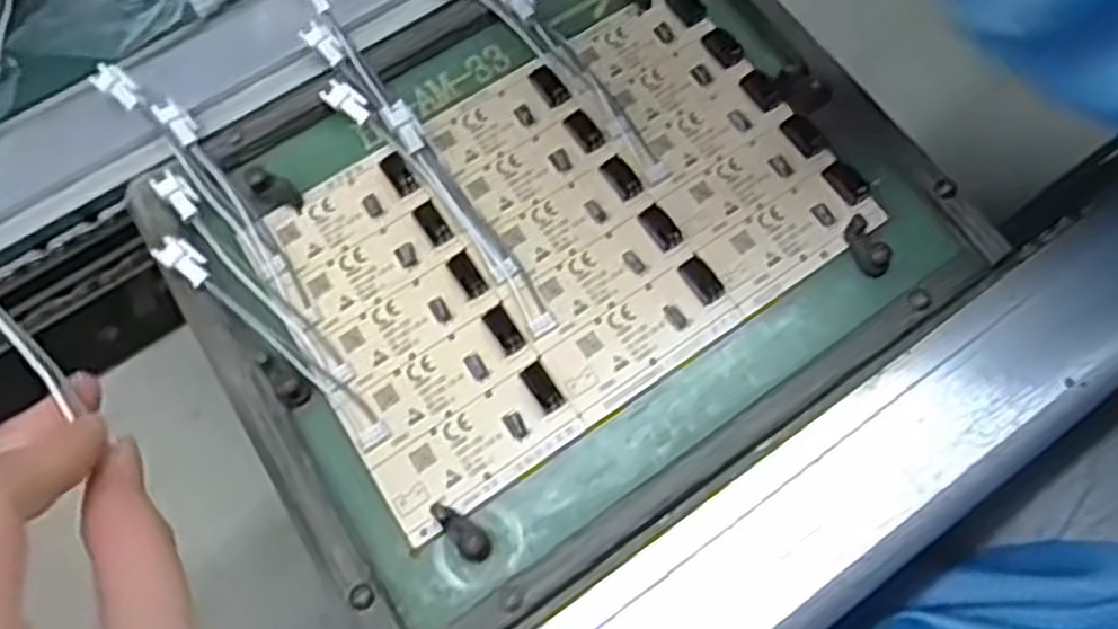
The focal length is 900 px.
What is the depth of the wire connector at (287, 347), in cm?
29.5
